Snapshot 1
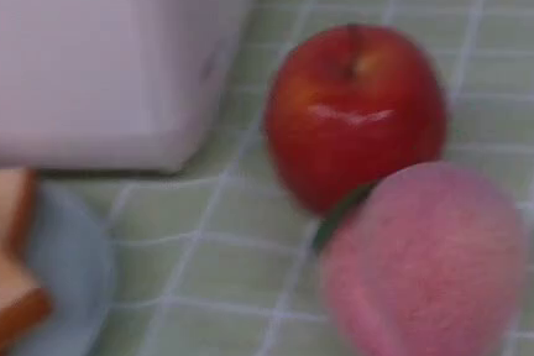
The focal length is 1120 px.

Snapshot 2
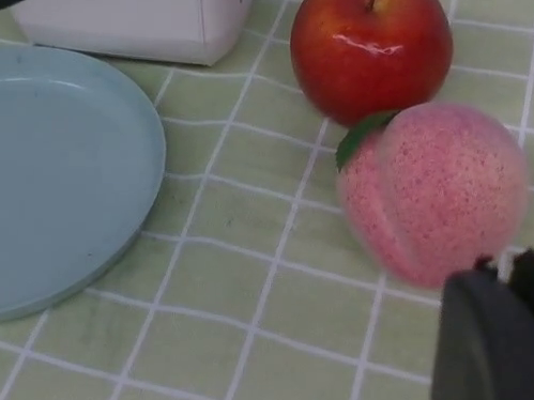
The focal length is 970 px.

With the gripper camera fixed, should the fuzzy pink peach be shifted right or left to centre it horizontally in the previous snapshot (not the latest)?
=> Left
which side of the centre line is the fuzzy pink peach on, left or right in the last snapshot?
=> Right
